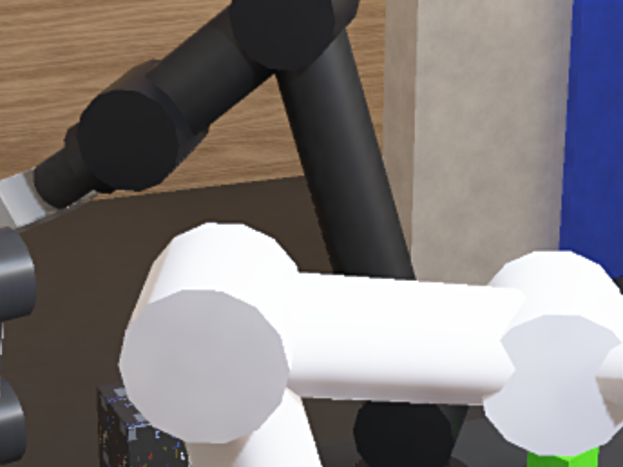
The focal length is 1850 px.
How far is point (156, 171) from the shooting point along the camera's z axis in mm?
1624

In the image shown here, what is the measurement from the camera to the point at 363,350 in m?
1.224

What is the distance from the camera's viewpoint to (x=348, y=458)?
1.875 metres

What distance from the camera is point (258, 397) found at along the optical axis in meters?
1.178

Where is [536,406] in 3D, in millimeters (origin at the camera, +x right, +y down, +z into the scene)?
(155, 119, 1277)

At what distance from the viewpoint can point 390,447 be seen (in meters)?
1.706

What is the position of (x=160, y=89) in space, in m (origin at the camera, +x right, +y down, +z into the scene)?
(-0.133, -0.127, 1.627)

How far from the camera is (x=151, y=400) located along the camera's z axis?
1184 mm

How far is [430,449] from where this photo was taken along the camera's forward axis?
5.567 feet

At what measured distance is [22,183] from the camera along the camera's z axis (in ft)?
5.596

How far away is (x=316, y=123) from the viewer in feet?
5.348
